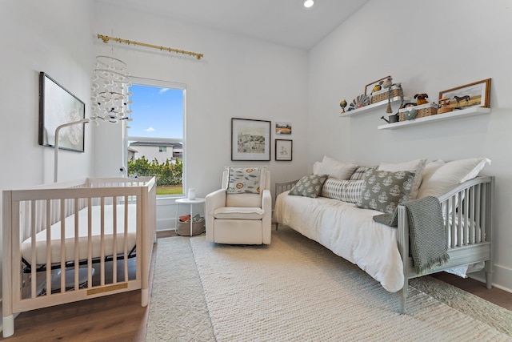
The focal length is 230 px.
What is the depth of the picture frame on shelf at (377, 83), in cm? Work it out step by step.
Edge pixels: (364, 91), (391, 76)
Actual span ~ 39.2 cm
Span in pixels = sqrt((391 - 364)**2 + (91 - 76)**2) = 31 px
Distance = focal length * actual span / span in pixels = 230 * 39.2 / 31 = 290.8 cm
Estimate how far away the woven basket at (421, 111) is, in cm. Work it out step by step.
Edge pixels: (398, 115), (437, 108)
Actual span ~ 37.2 cm
Span in pixels = sqrt((437 - 398)**2 + (115 - 108)**2) = 40 px
Distance = focal length * actual span / span in pixels = 230 * 37.2 / 40 = 213.9 cm
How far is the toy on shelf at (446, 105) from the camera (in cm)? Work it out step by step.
Edge pixels: (445, 97), (445, 113)
Actual span ~ 13.9 cm
Span in pixels = 113 - 97 = 16 px
Distance = focal length * actual span / span in pixels = 230 * 13.9 / 16 = 199.8 cm
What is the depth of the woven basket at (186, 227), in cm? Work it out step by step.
Edge pixels: (175, 230), (205, 227)
Actual span ~ 39.6 cm
Span in pixels = sqrt((205 - 175)**2 + (230 - 227)**2) = 30 px
Distance = focal length * actual span / span in pixels = 230 * 39.6 / 30 = 303.6 cm
